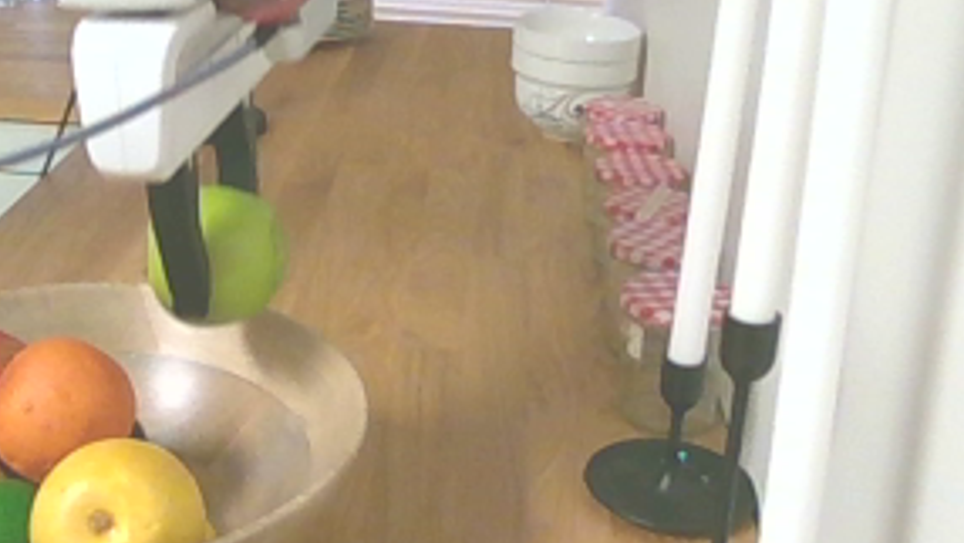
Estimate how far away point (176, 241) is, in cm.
67.8
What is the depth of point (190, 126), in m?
0.642
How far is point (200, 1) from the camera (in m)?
0.622
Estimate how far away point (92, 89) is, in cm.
59.8
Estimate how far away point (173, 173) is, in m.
0.654
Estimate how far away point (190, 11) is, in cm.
61.2
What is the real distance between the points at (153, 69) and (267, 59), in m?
0.167
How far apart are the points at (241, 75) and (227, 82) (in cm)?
2.1
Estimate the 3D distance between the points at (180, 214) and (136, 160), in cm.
7.0
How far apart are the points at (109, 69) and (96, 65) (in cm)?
0.7
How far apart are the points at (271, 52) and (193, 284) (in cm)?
15.0
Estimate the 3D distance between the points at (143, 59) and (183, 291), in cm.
15.5
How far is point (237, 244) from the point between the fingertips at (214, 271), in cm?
3.3
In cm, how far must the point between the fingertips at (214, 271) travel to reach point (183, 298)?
4.1
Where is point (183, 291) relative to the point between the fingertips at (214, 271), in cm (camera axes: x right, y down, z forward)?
-1.0, 0.8, -4.1
